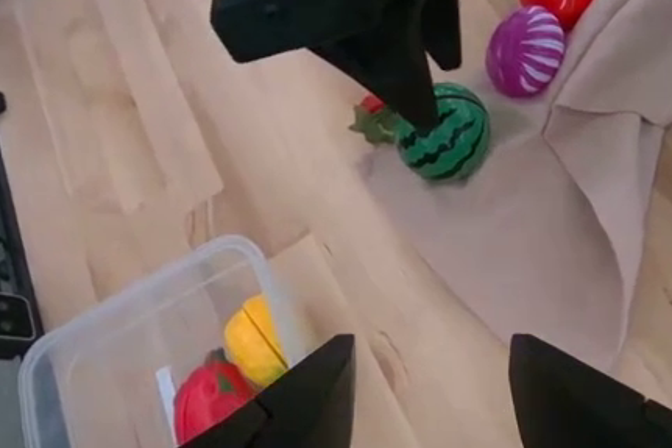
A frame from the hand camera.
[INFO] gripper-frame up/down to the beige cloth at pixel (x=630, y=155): up: 1.1 cm
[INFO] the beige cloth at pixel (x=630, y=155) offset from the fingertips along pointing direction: 21.9 cm
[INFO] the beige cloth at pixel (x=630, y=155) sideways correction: right: 13.5 cm
